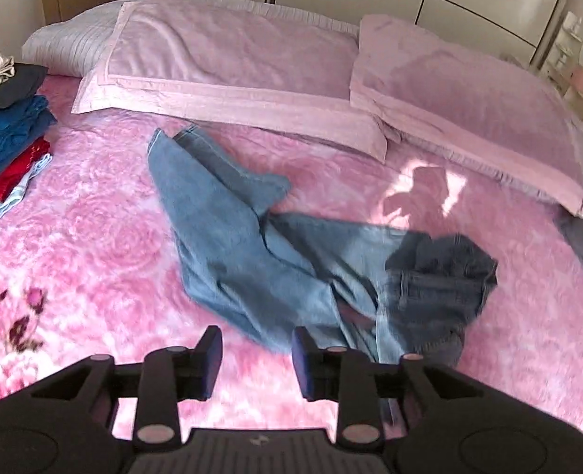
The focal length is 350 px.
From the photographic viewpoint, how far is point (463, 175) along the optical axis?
87.5 cm

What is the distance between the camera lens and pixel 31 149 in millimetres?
568

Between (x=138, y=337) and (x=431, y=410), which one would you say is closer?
(x=431, y=410)

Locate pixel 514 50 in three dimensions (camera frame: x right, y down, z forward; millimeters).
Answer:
(1462, -1208, 1712)

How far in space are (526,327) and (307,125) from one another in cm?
66.1

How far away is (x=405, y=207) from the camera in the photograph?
0.754 meters

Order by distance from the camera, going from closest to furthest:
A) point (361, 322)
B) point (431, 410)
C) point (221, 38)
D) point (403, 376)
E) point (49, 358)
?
point (431, 410) < point (403, 376) < point (49, 358) < point (361, 322) < point (221, 38)

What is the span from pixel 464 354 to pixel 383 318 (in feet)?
0.652

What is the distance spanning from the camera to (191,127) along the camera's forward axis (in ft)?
2.459

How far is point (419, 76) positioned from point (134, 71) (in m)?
0.684

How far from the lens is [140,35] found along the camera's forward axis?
0.727 meters

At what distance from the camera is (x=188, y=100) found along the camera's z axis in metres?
0.745

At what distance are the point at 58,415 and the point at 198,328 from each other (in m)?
0.453

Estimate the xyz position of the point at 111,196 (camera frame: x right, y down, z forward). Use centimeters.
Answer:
(-34.6, -8.2, 61.7)

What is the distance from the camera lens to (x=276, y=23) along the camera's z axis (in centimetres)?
83.9

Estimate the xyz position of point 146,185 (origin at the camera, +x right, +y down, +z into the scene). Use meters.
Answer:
(-0.283, -0.103, 0.651)

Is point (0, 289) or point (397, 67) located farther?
point (397, 67)

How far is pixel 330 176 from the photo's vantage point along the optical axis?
0.761 metres

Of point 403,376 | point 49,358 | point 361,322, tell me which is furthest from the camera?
point 361,322

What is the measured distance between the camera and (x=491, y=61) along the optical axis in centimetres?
88.2

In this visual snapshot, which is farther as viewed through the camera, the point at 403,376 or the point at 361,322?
the point at 361,322

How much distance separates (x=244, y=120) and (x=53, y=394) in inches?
30.53

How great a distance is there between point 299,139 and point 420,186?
0.309 metres
